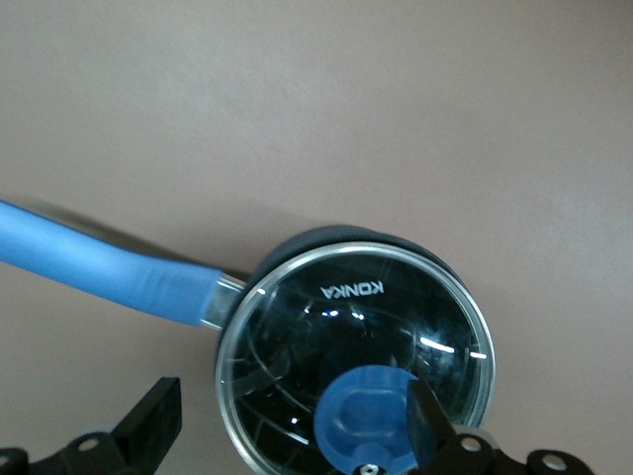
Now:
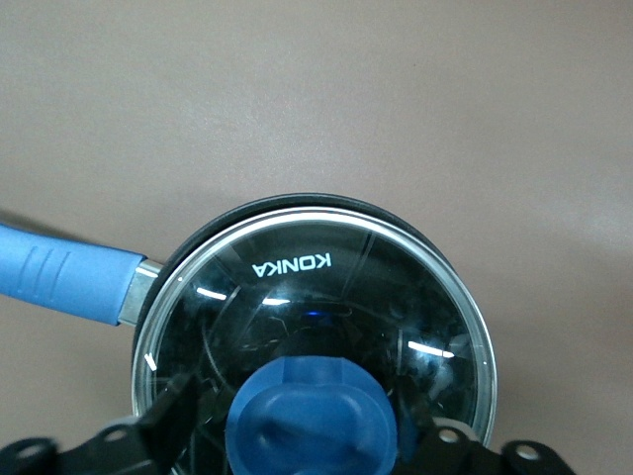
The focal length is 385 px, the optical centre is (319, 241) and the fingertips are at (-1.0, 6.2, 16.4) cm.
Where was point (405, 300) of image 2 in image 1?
[436, 319]
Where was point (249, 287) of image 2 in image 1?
[318, 305]
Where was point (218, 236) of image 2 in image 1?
[291, 261]
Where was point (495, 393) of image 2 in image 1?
[492, 388]
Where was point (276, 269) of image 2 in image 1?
[341, 293]
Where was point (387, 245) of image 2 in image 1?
[426, 278]
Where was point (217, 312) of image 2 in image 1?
[291, 323]
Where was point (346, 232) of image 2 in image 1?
[395, 265]
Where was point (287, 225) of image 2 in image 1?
[349, 257]
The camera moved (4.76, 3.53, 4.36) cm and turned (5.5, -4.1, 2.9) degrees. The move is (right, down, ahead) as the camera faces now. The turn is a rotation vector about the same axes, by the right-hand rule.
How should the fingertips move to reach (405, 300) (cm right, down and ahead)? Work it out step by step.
Same point in image 1: (436, 319)
Lens distortion: small
With the camera's turn undone = (436, 319) rotated by (-5.5, 4.1, -2.9) degrees = (475, 354)
Parallax in x = 475 − 405 = 70 px
Pixels from centre = 475 − 319 = 156 px
Depth = (focal length × move right − pixels from centre × move ahead) / parallax = (385 × 4.76 − 156 × 4.36) / 70 = (1832.6 − 680.16) / 70 = 1152.44 / 70 = 16.5 cm
Right of the camera = (x − centre x) × depth / focal length = (405 − 319) × 16.5 / 385 = 3.7 cm
Down from the camera = (y − centre y) × depth / focal length = (300 − 241) × 16.5 / 385 = 2.5 cm
From the fingertips = (right, down, depth) − fingertips = (3.7, 2.5, 16.5) − (-1.0, 6.2, 16.4) = (4.7, -3.7, 0.1) cm
Between the fingers? no
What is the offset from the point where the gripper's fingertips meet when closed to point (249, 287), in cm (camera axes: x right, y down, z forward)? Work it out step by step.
Same point in image 1: (318, 305)
Lens distortion: small
With the camera's turn undone = (318, 305) rotated by (-5.5, 4.1, -2.9) degrees = (350, 343)
Parallax in x = 350 − 249 = 101 px
Pixels from centre = 350 − 319 = 31 px
Depth = (focal length × move right − pixels from centre × move ahead) / parallax = (385 × 4.76 − 31 × 4.36) / 101 = (1832.6 − 135.16) / 101 = 1697.44 / 101 = 16.8 cm
Right of the camera = (x − centre x) × depth / focal length = (249 − 319) × 16.8 / 385 = -3.1 cm
Down from the camera = (y − centre y) × depth / focal length = (287 − 241) × 16.8 / 385 = 2.0 cm
From the fingertips = (right, down, depth) − fingertips = (-3.1, 2.0, 16.8) − (-1.0, 6.2, 16.4) = (-2.1, -4.2, 0.4) cm
Between the fingers? no
